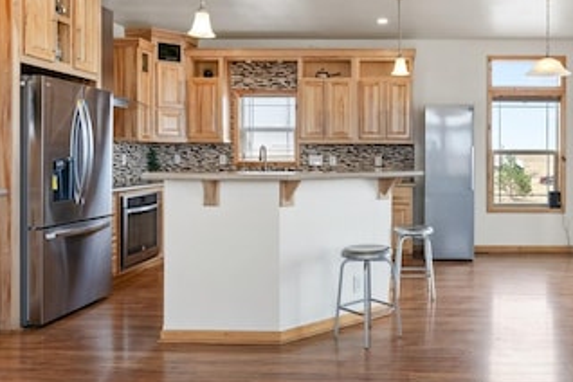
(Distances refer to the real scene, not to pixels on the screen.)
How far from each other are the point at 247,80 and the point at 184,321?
426 cm

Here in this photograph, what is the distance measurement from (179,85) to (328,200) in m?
3.89

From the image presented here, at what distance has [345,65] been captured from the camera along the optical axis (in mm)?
7460

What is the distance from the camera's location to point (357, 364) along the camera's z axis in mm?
3468

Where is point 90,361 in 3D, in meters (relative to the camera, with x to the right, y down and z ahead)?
(-1.13, 1.01, 3.84)

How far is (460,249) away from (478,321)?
2618 millimetres

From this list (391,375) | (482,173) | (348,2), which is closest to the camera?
(391,375)

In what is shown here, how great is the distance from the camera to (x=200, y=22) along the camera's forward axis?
152 inches

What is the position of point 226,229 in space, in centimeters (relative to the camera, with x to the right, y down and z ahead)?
(-37, 25, 400)

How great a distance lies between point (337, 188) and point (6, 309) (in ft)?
8.05

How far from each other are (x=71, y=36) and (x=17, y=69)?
2.36ft

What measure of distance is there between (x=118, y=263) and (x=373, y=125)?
3.23m

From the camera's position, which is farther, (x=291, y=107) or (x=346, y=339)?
(x=291, y=107)

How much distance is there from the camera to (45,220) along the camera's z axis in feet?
15.0

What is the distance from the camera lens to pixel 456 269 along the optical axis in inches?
248

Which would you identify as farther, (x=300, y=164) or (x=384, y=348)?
(x=300, y=164)

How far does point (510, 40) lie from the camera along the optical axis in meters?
6.97

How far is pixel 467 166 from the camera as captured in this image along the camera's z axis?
6697 mm

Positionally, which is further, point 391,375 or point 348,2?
point 348,2

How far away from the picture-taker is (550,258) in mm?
6693

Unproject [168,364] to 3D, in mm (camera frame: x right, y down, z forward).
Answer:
(-660, 1019, 3688)

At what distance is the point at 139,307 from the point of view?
512 cm

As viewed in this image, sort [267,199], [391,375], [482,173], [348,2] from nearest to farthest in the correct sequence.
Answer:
[391,375] → [267,199] → [348,2] → [482,173]
